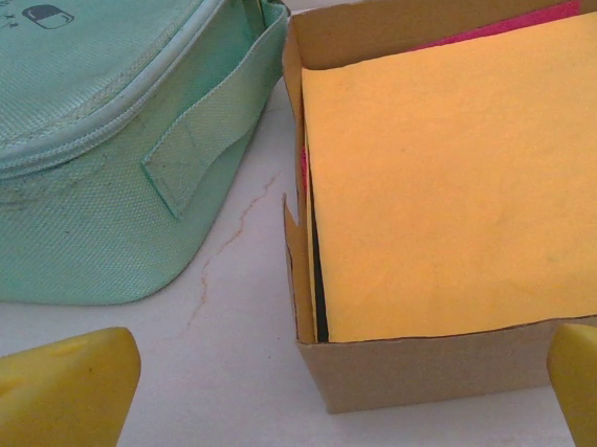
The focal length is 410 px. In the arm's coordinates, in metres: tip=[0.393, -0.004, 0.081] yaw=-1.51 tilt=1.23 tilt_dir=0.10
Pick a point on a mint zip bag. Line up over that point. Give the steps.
Mint zip bag: at (105, 123)
Spot straight below the gripper: (363, 433)
Gap right in the picture ≈ -0.080 m
Gap up in the picture ≈ 0.077 m
Picture right, in the arm's axes = (cos(yaw), sin(yaw)) = (cos(-1.51), sin(-1.51)) = (0.061, -0.998)
Picture up, in the arm's axes = (-sin(yaw), cos(yaw)) = (0.998, 0.061)
Move = gap right * picture right + gap up * picture up = -0.080 * (0.061, -0.998) + 0.077 * (0.998, 0.061) = (0.072, 0.085) m
Target = tip + move = (0.393, -0.004) + (0.072, 0.085) = (0.465, 0.081) m
Length of the move = sqrt(0.072^2 + 0.085^2) = 0.111 m
Lined up before moving (within 0.02 m)? 0.111 >= 0.02, so no
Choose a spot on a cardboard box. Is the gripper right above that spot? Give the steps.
Cardboard box: at (439, 369)
Spot straight below the gripper: (363, 433)
Gap right in the picture ≈ 0.026 m
Gap up in the picture ≈ 0.007 m
Picture right, in the arm's axes = (cos(yaw), sin(yaw)) = (cos(-1.51), sin(-1.51)) = (0.061, -0.998)
Picture up, in the arm's axes = (-sin(yaw), cos(yaw)) = (0.998, 0.061)
Move = gap right * picture right + gap up * picture up = 0.026 * (0.061, -0.998) + 0.007 * (0.998, 0.061) = (0.009, -0.026) m
Target = tip + move = (0.393, -0.004) + (0.009, -0.026) = (0.402, -0.030) m
Length of the move = sqrt(0.009^2 + (-0.026)^2) = 0.028 m
Lined up (within 0.02 m)? 0.028 >= 0.02, so no
